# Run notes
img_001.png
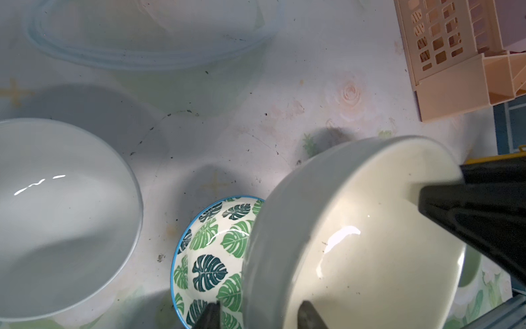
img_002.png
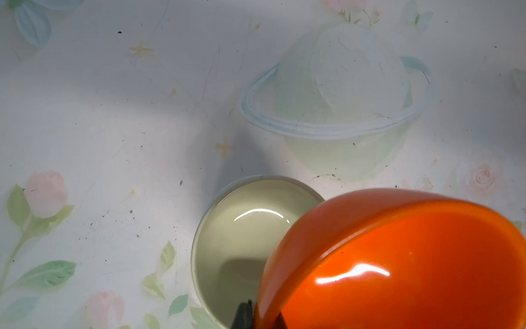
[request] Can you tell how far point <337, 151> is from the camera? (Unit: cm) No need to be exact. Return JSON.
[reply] {"value_cm": 29}
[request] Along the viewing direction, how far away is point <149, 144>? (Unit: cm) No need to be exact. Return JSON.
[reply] {"value_cm": 25}
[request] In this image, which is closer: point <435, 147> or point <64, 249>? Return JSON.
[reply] {"value": "point <64, 249>"}
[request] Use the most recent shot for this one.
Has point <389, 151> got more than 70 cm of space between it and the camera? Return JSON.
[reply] {"value": false}
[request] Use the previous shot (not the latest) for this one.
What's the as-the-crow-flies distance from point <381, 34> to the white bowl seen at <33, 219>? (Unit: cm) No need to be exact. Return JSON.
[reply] {"value_cm": 50}
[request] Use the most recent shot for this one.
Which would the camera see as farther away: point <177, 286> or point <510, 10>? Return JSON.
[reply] {"value": "point <510, 10>"}
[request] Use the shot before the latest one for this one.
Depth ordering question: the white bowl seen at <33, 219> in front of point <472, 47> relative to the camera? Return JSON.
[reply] {"value": true}
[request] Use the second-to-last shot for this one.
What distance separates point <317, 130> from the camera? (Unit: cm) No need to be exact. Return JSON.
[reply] {"value_cm": 32}
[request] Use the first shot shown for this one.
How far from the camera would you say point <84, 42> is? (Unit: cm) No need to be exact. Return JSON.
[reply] {"value_cm": 21}
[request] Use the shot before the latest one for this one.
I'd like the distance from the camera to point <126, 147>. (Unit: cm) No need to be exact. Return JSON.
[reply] {"value_cm": 22}
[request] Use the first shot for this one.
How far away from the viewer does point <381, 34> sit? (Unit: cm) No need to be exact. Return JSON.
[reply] {"value_cm": 39}
